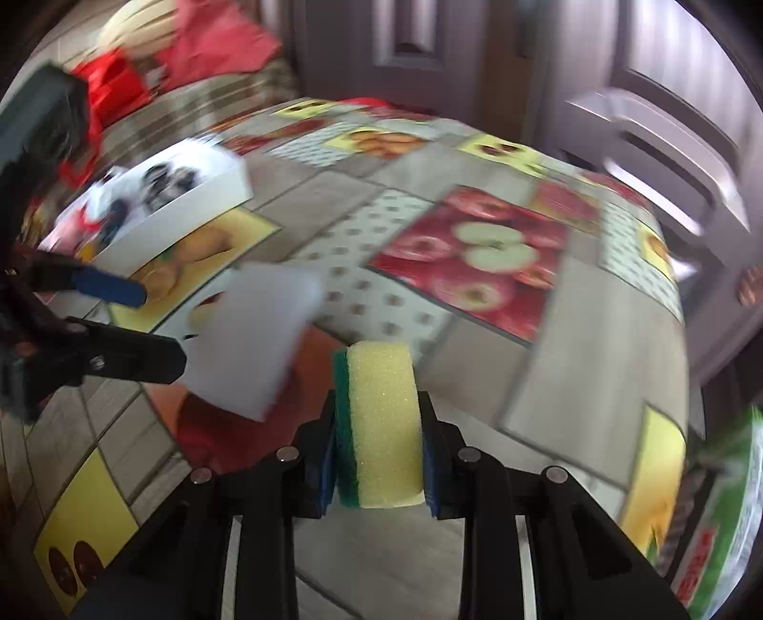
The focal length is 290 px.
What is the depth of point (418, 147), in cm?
33.4
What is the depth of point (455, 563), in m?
0.085
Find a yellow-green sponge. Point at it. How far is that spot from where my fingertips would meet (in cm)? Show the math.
Where the fingertips would meet: at (381, 403), depth ≈ 12.9 cm
Yellow-green sponge: at (377, 399), depth ≈ 8.7 cm
Ahead = object depth − fingertip depth = 8.7 − 12.9 = -4.2 cm
Right of the fingertips ≈ -0.1 cm
Down from the fingertips ≈ -1.3 cm
Straight-line distance = √(ahead² + right² + down²) = √((-4.2)² + (-0.1)² + (-1.3)²) = 4.4 cm
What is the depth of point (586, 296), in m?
0.165
